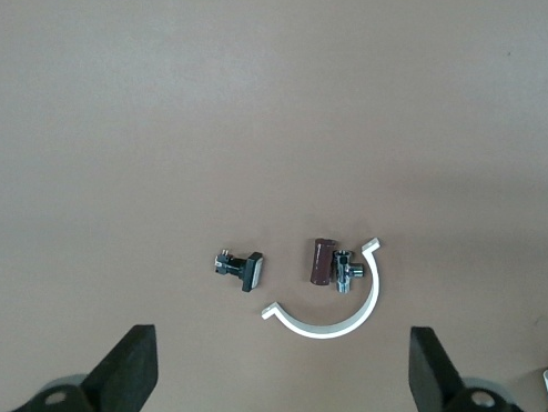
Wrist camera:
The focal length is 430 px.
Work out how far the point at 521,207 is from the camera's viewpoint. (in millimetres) 573 millimeters
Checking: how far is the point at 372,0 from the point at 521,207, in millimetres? 349 millimeters
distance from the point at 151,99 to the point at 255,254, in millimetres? 260 millimeters
